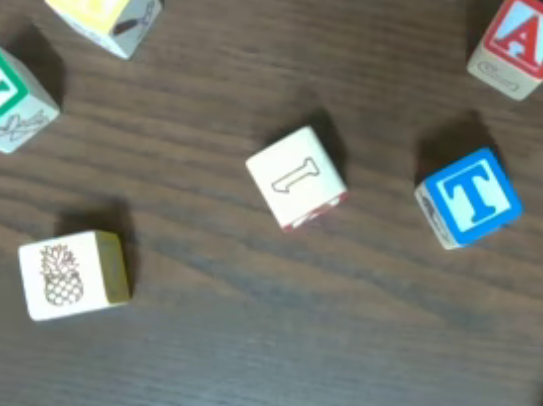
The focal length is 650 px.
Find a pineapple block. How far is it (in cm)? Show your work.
Pixel: (72, 266)
Edges: (25, 284), (124, 264)
Span in pixels = √((124 - 25)² + (284 - 264)²) = 101 px
True span ≈ 3.8 cm
Depth = focal length · true span / span in pixels = 650 · 3.8 / 101 = 24.5 cm
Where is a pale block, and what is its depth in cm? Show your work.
Pixel: (292, 169)
Edges: (277, 143), (317, 214)
Span in pixels = √((317 - 277)² + (214 - 143)²) = 81 px
True span ≈ 3.2 cm
Depth = focal length · true span / span in pixels = 650 · 3.2 / 81 = 25.7 cm
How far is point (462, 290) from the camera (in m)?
0.281
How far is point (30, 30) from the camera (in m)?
0.285
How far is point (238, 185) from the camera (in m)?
0.282
